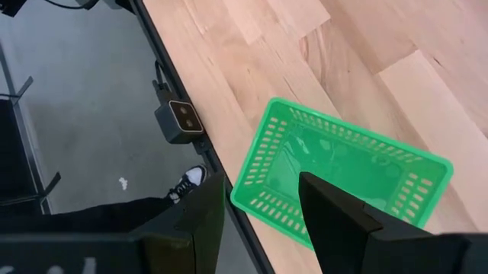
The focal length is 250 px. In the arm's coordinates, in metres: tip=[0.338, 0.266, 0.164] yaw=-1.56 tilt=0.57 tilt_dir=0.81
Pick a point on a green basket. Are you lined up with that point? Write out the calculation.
Green basket: pixel (392, 174)
Where the gripper would land: (318, 159)
Offset right in the image: about 0.070 m
Offset up in the image: about -0.013 m
Image right, in the arm's axes = (cos(yaw), sin(yaw)) = (cos(-1.56), sin(-1.56)) = (0.011, -1.000)
Image up, in the arm's axes = (-sin(yaw), cos(yaw)) = (1.000, 0.011)
Move = offset right * image right + offset up * image up = 0.070 * (0.011, -1.000) + (-0.013) * (1.000, 0.011) = (-0.012, -0.070) m
New position = tip + move = (0.338, 0.266) + (-0.012, -0.070) = (0.326, 0.196) m
Distance to move = sqrt((-0.012)^2 + (-0.070)^2) = 0.071 m
Lined up (within 0.02 m)? 0.071 >= 0.02, so no
